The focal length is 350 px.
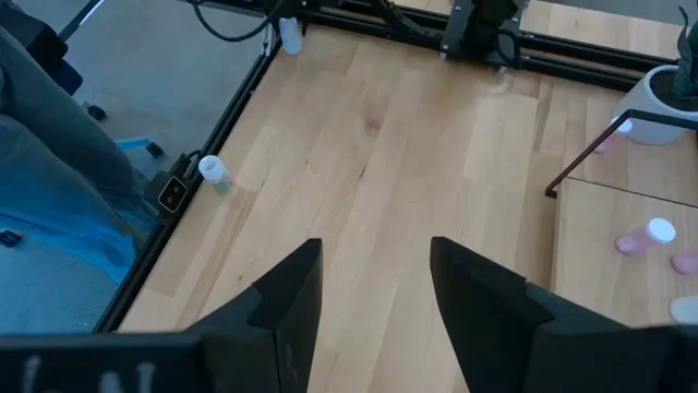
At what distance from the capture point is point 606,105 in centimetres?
58.4

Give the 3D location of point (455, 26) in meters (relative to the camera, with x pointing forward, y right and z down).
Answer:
(0.641, 0.202, -0.305)

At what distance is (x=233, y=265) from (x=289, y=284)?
1.483 feet

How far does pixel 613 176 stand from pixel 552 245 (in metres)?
0.159

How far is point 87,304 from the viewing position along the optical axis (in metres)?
1.297

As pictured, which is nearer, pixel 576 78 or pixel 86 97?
pixel 576 78

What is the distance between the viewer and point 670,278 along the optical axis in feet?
1.358

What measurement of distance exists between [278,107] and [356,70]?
0.158m

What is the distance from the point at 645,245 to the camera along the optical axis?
39.8 centimetres

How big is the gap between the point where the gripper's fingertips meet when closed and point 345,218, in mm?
408

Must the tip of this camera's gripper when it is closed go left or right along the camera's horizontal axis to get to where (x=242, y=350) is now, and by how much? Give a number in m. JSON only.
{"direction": "left", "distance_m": 0.023}

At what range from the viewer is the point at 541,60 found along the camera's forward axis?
0.614 meters

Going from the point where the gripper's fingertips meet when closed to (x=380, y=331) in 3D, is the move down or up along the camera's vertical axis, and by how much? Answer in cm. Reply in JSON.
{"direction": "down", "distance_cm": 15.7}

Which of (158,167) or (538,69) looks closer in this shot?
(538,69)

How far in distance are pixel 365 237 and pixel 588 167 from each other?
361mm

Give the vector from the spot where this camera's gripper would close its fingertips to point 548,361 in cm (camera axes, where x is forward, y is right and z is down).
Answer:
(-5.2, 2.3, 0.9)

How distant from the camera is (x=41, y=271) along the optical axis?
1.357 m

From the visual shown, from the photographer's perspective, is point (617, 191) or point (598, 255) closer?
point (598, 255)

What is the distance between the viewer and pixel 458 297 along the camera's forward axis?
3.54 inches

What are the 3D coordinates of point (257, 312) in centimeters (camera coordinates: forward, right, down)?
(6.2, -1.5, 2.1)

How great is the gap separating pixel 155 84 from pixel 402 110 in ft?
5.332

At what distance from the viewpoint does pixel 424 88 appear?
618 mm

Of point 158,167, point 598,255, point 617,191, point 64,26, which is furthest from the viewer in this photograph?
point 64,26

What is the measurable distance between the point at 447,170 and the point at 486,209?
0.082m

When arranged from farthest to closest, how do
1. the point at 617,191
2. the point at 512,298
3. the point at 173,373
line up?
1. the point at 617,191
2. the point at 512,298
3. the point at 173,373

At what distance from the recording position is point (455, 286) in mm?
92

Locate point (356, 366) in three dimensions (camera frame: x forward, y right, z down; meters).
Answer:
(0.429, 0.013, 0.212)
